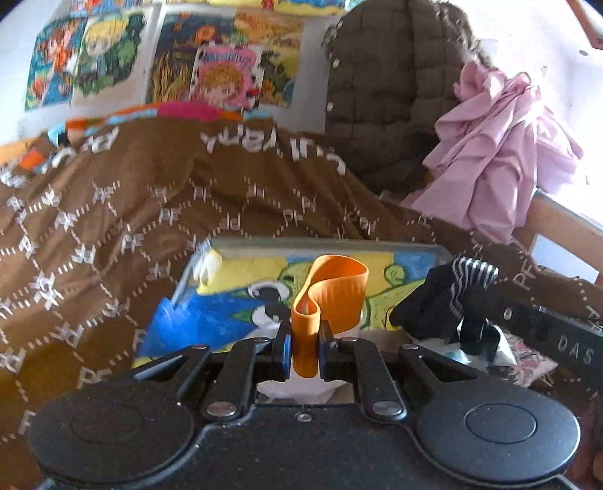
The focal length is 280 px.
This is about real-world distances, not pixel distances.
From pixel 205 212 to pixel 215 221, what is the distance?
0.082 feet

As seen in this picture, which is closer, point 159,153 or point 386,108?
point 159,153

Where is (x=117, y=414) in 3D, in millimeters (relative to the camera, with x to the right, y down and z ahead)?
(-45, 37, 49)

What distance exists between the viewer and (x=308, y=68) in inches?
34.63

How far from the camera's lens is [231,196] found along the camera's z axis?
0.440 m

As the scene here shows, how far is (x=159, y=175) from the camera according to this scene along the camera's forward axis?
0.422m

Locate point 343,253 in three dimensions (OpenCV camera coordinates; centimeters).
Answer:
(5.5, -1.0, 40.1)

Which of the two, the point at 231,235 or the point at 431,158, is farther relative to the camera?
the point at 431,158

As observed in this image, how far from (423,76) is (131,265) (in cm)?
70.7

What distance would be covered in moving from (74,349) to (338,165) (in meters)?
0.525

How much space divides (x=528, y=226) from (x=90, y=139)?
865mm

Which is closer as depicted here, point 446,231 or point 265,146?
point 446,231

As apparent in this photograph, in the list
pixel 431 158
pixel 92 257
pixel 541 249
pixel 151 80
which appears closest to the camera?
pixel 92 257

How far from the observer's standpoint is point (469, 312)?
0.559 ft

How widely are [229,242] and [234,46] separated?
2.707 feet

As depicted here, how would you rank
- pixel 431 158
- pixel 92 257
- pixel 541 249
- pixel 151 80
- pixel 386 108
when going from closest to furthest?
1. pixel 92 257
2. pixel 541 249
3. pixel 431 158
4. pixel 386 108
5. pixel 151 80

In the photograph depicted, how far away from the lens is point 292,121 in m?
0.962

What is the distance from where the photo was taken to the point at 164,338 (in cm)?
22.9

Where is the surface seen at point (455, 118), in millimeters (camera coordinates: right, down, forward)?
(304, -287, 458)

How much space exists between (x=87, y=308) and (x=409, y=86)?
0.771m

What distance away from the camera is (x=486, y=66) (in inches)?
22.42

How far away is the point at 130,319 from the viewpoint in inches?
10.53

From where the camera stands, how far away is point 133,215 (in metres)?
0.367
